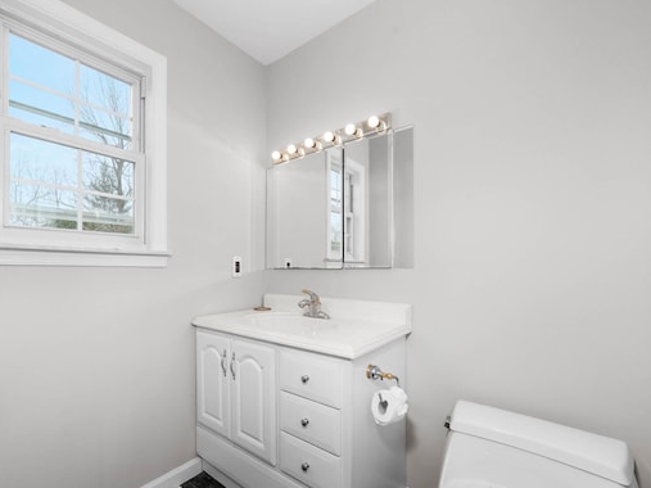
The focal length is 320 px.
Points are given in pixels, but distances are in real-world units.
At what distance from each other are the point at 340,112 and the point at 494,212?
3.29 feet

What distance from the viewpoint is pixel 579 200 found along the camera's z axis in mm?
1254

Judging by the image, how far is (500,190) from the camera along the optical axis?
141 cm

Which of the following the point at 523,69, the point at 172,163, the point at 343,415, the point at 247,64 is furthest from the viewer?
the point at 247,64

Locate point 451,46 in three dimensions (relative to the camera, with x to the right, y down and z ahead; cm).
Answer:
(56, -89, 155)

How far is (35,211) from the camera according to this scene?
1252mm

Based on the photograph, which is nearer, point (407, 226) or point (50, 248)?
point (50, 248)

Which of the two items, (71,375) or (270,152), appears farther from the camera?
(270,152)

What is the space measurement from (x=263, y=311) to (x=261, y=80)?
5.23 feet

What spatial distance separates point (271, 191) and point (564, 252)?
5.28ft

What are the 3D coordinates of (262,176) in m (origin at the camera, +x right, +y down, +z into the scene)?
(-0.45, -0.46, 2.23)

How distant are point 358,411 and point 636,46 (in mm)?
1569

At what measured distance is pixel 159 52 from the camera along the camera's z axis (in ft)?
5.48

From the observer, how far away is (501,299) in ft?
4.54

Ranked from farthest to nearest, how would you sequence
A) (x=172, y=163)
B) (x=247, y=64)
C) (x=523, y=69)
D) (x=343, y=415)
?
(x=247, y=64)
(x=172, y=163)
(x=523, y=69)
(x=343, y=415)

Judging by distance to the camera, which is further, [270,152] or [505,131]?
[270,152]

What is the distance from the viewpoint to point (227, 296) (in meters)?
1.94

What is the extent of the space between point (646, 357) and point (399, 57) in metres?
1.58

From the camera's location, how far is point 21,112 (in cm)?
125

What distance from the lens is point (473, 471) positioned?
1087 millimetres

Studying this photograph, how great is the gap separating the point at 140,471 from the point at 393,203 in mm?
1832

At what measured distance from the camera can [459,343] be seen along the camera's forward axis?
146 centimetres

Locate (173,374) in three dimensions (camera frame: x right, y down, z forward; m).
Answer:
(-0.82, 0.70, 1.64)
